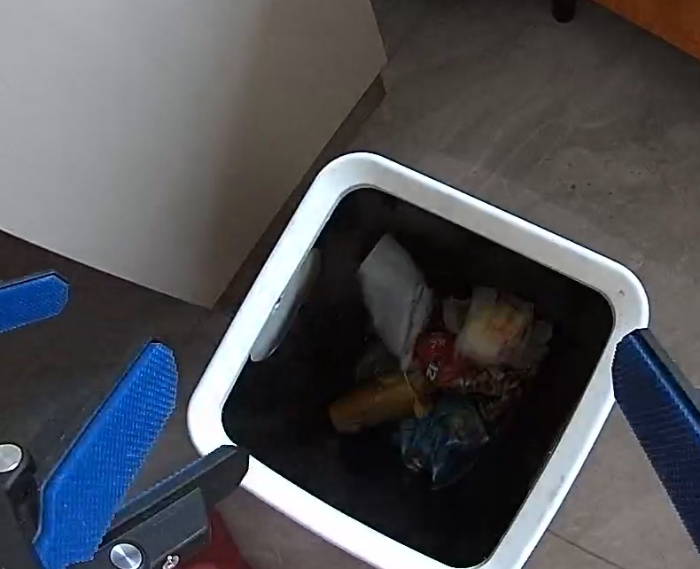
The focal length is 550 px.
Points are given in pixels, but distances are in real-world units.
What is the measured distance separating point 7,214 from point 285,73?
25.6cm

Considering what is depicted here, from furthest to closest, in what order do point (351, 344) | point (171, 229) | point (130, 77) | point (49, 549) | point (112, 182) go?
1. point (351, 344)
2. point (171, 229)
3. point (112, 182)
4. point (130, 77)
5. point (49, 549)

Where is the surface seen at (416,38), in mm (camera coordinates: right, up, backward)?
(86, 321, -658)

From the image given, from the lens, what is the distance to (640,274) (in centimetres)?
54.4

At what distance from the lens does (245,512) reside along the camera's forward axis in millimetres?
597

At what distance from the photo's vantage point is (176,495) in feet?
0.395

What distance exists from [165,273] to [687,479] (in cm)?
43.5

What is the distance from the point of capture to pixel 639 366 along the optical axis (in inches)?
3.71

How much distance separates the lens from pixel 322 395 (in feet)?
1.700

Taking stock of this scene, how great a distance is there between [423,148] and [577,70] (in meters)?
0.223

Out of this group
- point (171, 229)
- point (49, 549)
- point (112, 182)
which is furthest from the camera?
point (171, 229)

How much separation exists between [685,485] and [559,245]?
222mm

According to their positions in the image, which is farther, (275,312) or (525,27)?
(525,27)

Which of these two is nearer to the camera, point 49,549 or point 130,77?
point 49,549

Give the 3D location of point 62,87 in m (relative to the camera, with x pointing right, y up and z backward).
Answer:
(-0.162, 0.101, -0.257)

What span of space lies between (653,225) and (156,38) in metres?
0.537

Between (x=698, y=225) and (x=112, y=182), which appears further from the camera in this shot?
(x=698, y=225)

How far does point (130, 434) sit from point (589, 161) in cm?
60.4

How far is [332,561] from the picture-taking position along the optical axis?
56.5 cm

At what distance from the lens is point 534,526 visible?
0.256 meters

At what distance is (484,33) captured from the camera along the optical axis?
0.637 metres

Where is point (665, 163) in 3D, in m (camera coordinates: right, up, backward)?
(0.373, 0.132, -0.554)

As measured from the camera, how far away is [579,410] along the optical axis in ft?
0.870
